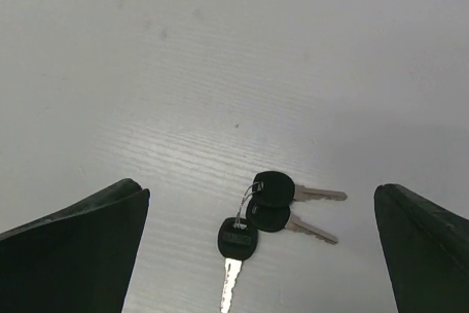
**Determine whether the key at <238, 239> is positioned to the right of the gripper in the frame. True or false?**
False

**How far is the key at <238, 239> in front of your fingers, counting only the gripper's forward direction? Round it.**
About 4 cm.

